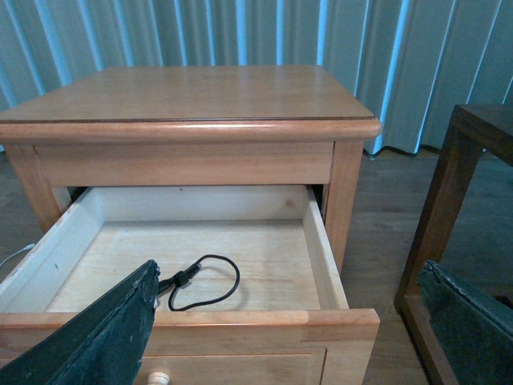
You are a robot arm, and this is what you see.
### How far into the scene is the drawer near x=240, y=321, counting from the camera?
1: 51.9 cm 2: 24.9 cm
2

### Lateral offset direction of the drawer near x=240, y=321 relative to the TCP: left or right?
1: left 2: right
1

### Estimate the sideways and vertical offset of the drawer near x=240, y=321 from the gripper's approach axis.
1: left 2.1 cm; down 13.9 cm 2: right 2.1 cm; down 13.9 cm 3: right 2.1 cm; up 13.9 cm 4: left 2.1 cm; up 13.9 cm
1

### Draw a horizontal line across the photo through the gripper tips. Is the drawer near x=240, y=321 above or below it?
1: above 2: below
2

